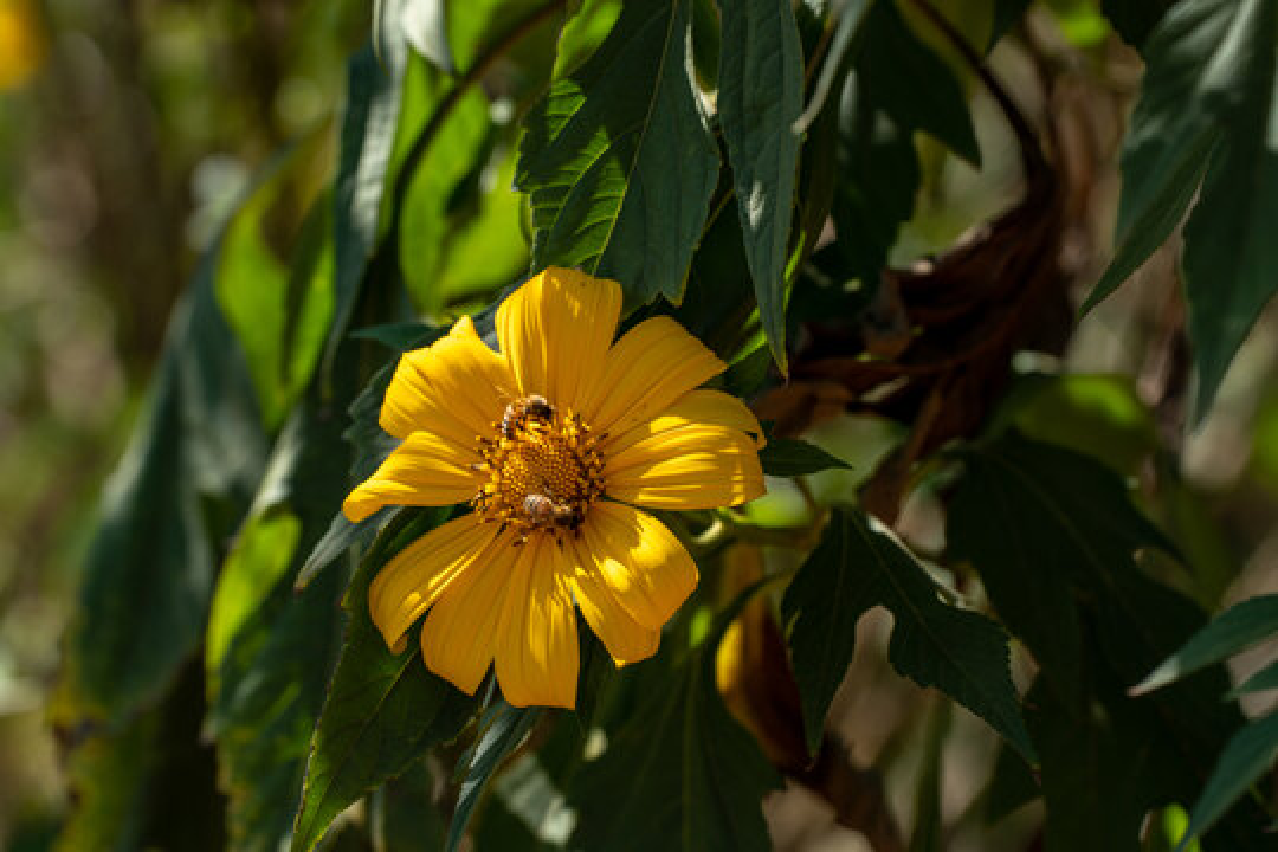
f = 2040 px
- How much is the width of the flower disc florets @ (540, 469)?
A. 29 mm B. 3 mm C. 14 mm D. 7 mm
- A.
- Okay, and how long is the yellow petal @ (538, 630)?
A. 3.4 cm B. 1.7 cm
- A.
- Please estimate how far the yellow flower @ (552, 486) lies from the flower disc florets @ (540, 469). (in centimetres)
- 0.4 cm.
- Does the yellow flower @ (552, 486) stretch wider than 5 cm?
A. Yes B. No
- A.
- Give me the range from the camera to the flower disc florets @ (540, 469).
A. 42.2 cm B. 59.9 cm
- A.
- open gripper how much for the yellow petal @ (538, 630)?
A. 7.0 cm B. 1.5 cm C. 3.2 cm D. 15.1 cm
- B.
